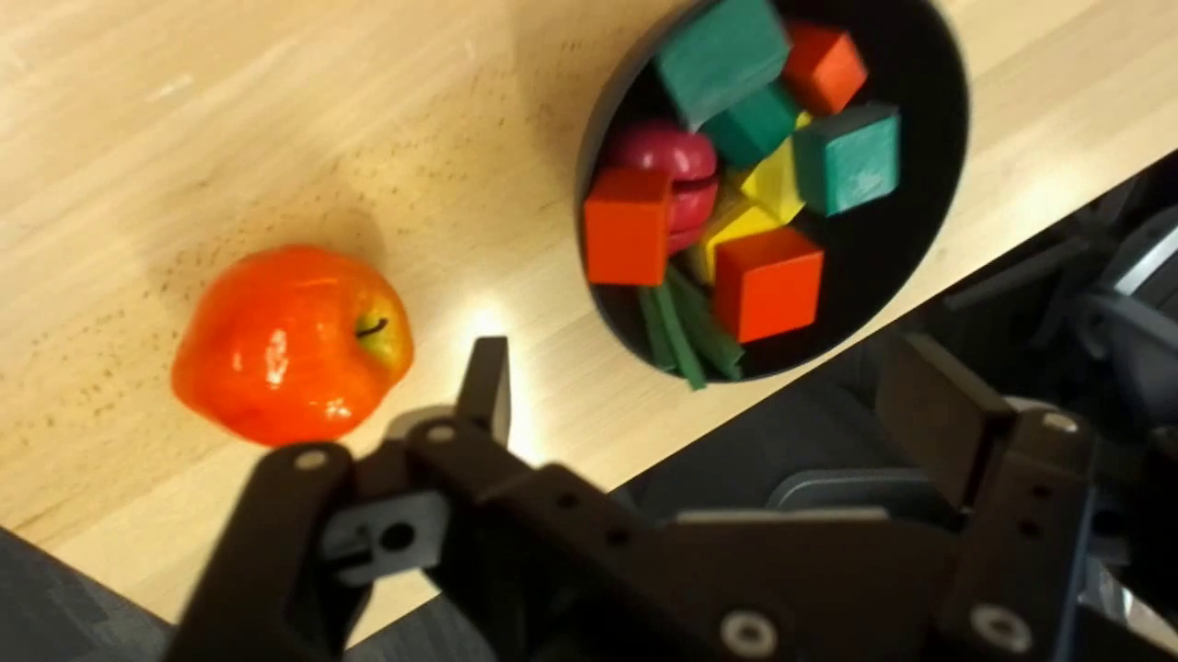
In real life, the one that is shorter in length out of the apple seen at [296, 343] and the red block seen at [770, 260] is the red block.
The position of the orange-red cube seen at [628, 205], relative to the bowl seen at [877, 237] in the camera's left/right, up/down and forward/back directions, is 12.1cm left, 0.2cm up and 7.1cm back.
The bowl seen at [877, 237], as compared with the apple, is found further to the right in the image.
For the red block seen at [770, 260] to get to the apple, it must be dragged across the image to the left.
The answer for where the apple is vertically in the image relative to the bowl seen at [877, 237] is down.
